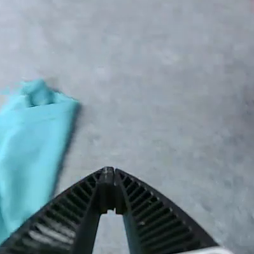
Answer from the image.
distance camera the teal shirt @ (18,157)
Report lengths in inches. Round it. 12 inches
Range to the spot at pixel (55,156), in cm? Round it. 30 centimeters
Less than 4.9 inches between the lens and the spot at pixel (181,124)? No
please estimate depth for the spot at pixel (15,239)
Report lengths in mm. 85 millimeters
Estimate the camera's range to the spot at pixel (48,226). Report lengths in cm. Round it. 9 centimeters
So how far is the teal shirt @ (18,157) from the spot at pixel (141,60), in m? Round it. 0.16 meters
